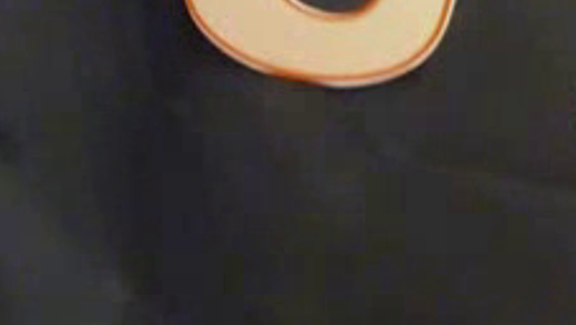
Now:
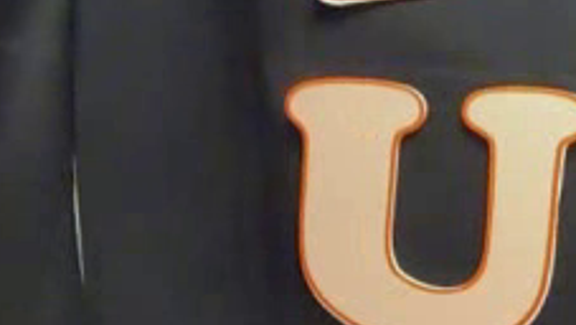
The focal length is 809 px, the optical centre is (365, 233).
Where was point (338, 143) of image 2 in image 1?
out of view
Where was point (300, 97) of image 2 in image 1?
out of view
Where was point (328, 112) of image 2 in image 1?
out of view
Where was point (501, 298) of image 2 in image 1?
[396, 29]
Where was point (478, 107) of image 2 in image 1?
out of view
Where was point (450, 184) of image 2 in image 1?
out of view
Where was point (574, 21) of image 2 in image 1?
out of view
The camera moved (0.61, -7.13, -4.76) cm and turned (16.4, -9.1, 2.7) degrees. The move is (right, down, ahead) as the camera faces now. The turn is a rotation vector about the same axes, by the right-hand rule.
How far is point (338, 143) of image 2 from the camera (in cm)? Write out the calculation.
Match in image 1: out of view, so can't triangulate
Depth ~ 85.7 cm
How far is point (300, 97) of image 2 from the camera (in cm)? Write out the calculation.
Match in image 1: out of view, so can't triangulate
Depth ~ 87.0 cm
